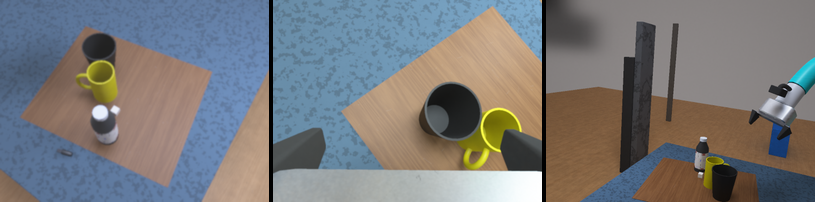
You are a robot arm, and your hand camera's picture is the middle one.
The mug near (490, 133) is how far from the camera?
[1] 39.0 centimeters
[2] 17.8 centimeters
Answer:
[1] 39.0 centimeters
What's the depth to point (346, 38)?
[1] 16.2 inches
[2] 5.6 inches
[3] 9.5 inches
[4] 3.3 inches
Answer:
[1] 16.2 inches
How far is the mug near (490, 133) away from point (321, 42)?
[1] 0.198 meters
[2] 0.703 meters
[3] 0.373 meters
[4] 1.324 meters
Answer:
[3] 0.373 meters
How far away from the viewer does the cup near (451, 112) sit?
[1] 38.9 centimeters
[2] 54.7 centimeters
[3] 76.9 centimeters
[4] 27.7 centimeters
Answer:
[1] 38.9 centimeters
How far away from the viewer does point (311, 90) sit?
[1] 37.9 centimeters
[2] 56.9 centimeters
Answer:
[1] 37.9 centimeters
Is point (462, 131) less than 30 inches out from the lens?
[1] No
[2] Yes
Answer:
[2] Yes
